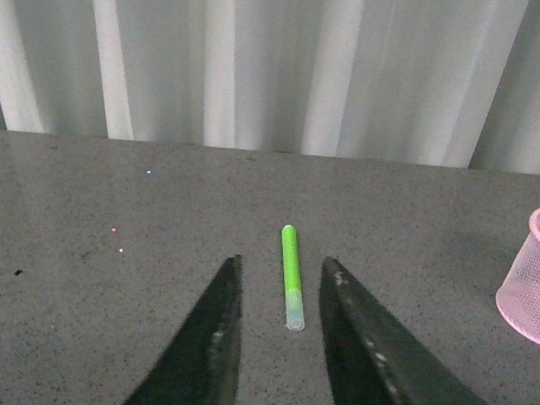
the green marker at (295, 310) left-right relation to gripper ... right
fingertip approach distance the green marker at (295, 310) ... 22.9 centimetres
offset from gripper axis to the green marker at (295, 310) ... 4.8 centimetres right; 24.7 centimetres down
